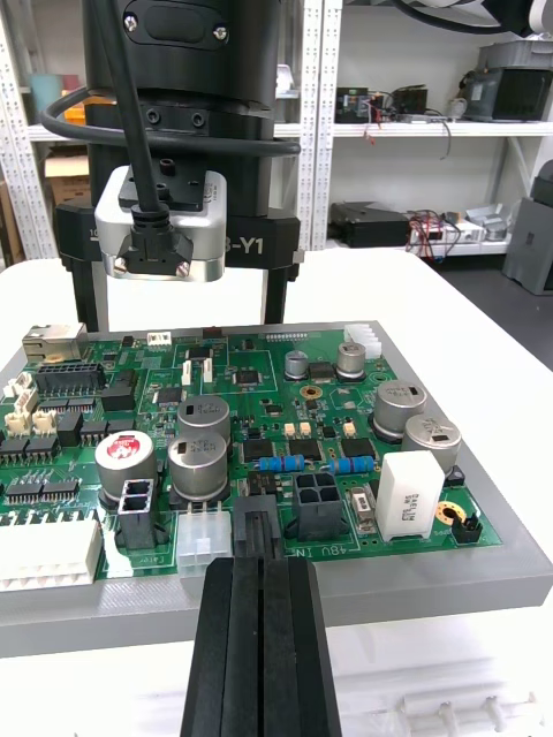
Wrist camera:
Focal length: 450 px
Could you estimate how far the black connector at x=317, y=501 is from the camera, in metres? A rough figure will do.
0.13
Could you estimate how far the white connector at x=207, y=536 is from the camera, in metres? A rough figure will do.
0.12
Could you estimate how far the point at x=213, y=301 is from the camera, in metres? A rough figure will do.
0.64
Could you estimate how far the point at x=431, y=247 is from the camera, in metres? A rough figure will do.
2.50
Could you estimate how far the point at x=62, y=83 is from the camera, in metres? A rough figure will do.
2.14
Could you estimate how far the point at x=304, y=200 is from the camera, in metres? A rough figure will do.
2.30
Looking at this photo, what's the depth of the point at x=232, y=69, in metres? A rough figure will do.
0.19
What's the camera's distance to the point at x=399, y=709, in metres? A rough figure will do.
0.17
